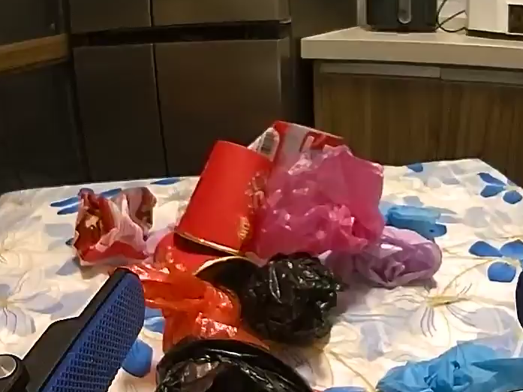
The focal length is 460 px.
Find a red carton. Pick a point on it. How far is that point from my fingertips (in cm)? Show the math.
Where the fingertips would meet: at (330, 264), depth ≈ 13.1 cm
Red carton: at (228, 208), depth ≈ 34.9 cm
Ahead = object depth - fingertip depth = 34.9 - 13.1 = 21.8 cm
Right of the fingertips ≈ -8.0 cm
Down from the fingertips ≈ 1.5 cm
Straight-line distance = √(ahead² + right² + down²) = √(21.8² + (-8.0)² + 1.5²) = 23.3 cm
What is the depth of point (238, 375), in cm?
21.8
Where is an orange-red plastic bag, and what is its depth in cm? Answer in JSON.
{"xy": [194, 306], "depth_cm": 26.1}
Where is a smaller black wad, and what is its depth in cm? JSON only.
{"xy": [292, 294], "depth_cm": 28.2}
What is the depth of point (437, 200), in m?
0.600
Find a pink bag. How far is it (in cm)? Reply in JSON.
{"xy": [326, 204], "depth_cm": 35.9}
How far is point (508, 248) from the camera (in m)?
0.454
